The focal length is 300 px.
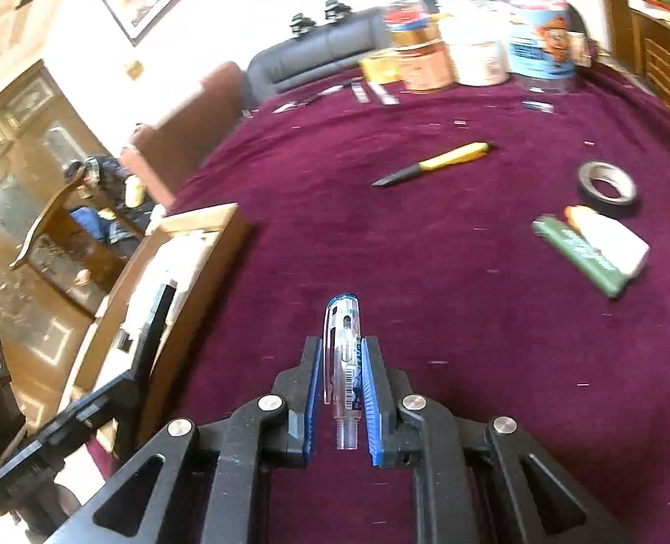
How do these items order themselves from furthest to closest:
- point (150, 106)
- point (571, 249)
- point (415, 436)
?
point (150, 106) → point (571, 249) → point (415, 436)

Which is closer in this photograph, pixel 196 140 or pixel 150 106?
pixel 196 140

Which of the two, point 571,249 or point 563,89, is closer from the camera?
point 571,249

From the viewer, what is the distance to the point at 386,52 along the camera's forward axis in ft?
1.466

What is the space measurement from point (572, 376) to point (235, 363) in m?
0.237

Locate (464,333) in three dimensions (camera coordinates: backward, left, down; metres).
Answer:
(-0.165, -0.078, 0.037)

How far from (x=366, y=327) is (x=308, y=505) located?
123 mm

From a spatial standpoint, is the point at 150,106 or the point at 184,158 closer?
the point at 184,158

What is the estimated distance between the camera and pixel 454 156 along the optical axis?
0.823 feet

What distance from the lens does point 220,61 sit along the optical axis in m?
1.455

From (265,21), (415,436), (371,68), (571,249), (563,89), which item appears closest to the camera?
(415,436)

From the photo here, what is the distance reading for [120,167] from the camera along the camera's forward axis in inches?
54.86

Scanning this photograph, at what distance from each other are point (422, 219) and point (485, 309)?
3.73 inches

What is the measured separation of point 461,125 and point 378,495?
0.352 m

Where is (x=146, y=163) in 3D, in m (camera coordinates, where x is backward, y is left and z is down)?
(-1.073, 0.841, -0.477)

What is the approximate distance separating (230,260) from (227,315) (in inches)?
2.88

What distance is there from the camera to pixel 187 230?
385 millimetres

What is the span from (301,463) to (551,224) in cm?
20.4

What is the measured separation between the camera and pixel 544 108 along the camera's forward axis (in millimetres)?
246

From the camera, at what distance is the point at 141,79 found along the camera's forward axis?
1.587 metres

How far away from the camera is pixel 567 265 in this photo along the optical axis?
6.07 inches

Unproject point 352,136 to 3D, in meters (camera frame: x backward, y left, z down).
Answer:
(-0.366, -0.023, -0.179)

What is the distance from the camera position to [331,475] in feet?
0.477
